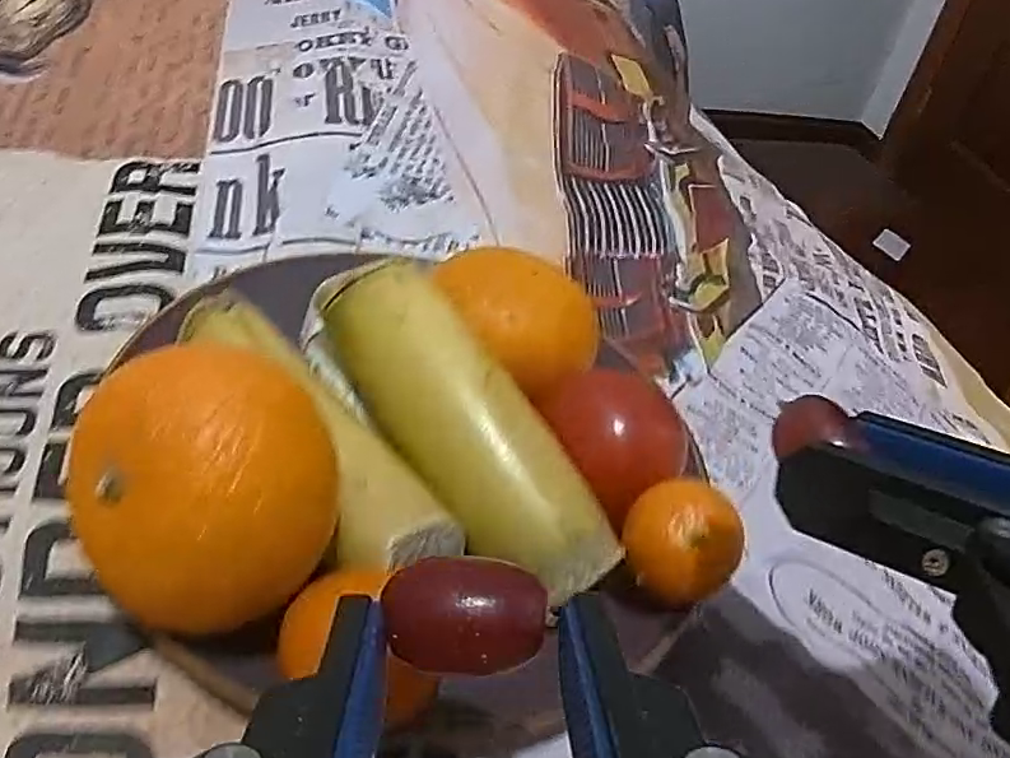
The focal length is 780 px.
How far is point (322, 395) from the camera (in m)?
0.21
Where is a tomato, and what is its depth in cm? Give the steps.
Position in the image: (451, 612)
Edges: (385, 615), (545, 615)
Apparent size = 545 − 385 = 160 px
Actual size ≈ 2.5 cm
Distance from the camera = focal length × actual size ÷ apparent size = 780 × 2.5 ÷ 160 = 12.2 cm
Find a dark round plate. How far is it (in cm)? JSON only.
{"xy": [508, 710], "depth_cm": 18.6}
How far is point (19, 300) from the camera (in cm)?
25.9
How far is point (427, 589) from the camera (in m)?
0.12
